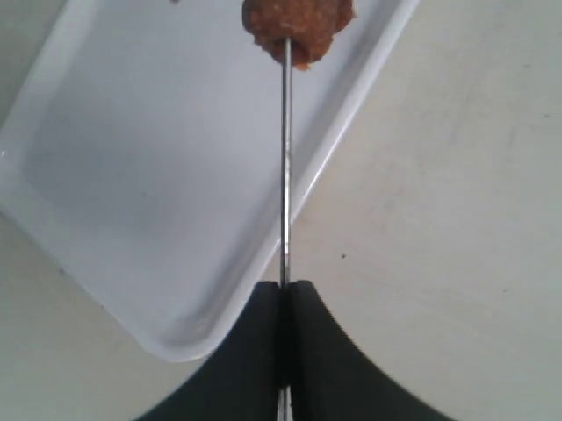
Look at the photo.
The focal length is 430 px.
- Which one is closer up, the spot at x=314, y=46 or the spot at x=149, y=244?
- The spot at x=314, y=46
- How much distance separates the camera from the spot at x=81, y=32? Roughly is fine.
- 260 millimetres
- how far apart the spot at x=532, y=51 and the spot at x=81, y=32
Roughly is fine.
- 237 millimetres
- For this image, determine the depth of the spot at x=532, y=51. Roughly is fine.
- 167 millimetres
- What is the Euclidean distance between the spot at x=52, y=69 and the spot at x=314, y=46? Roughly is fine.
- 219 millimetres
